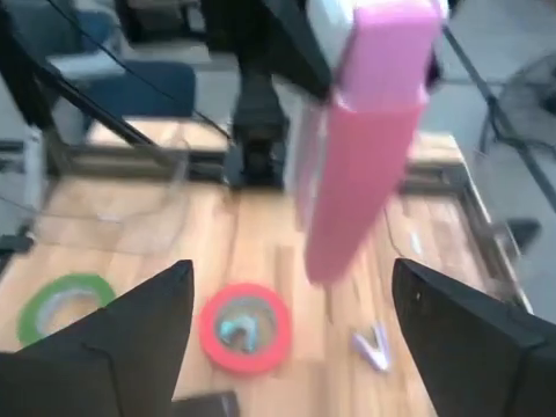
Operator: What depth would a depth sensor at the camera report for the surface at <202, 202> in cm? A rough figure will do. Digits only.
Robot: 65
Operator: How far would I have to move to get from the surface at <202, 202> to the surface at <28, 242> in a straight line in cm? A rough figure will do. Digits only.
Robot: 28
Operator: Estimate the distance from the camera to the surface at <125, 345>. Measure in cm. A rough figure will do. Digits only.
Robot: 6
Operator: Estimate, in the real 3D scene, the distance from the surface at <125, 345> to the surface at <470, 207>. Measure in cm. A rough figure will do. Digits only.
Robot: 70
Operator: Tell me the distance from the viewpoint to the surface at <192, 339>. Measure in cm. A rough figure will do. Digits only.
Robot: 48
